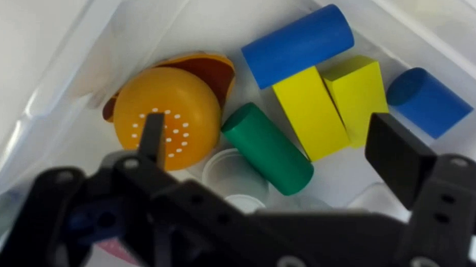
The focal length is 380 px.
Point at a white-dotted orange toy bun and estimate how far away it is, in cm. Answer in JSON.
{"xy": [171, 103], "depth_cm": 22.7}
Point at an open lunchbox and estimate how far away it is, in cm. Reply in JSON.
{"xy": [94, 19], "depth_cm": 13.9}
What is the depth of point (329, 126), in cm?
23.9
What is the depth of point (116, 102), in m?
0.241
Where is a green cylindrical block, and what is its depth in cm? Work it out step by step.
Position in the image: (267, 149)
Opposite edges: (232, 113), (304, 187)
Apparent size = √((304 − 232)² + (187 − 113)²) = 103 px
Physical size ≈ 6.5 cm
Depth = focal length × physical size ÷ apparent size = 380 × 6.5 ÷ 103 = 24.0 cm
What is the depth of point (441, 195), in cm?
9.3
